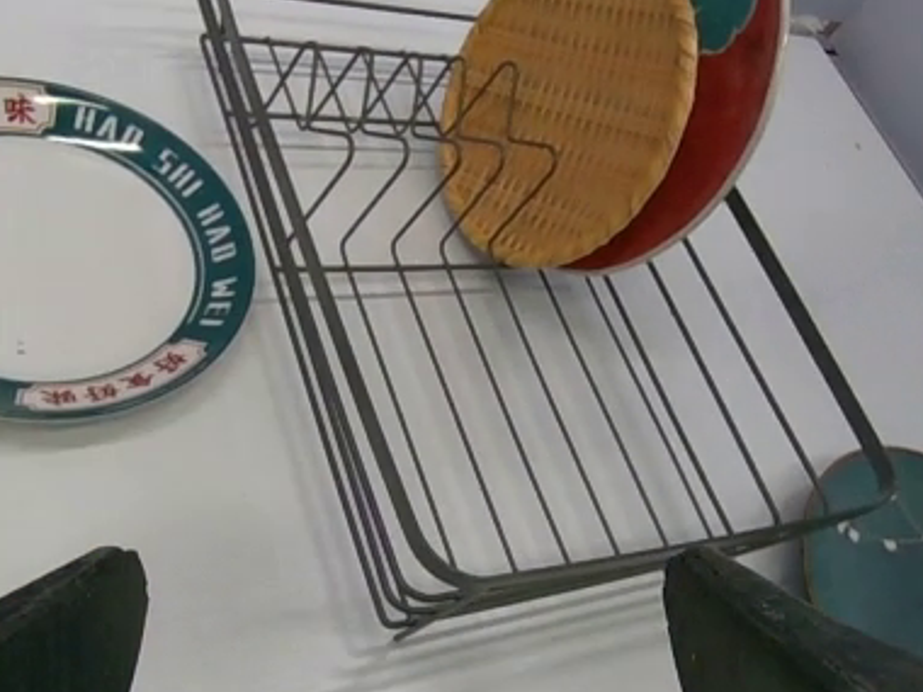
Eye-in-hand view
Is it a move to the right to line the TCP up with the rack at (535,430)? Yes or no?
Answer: Yes.
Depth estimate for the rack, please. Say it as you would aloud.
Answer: Fifty-one centimetres.
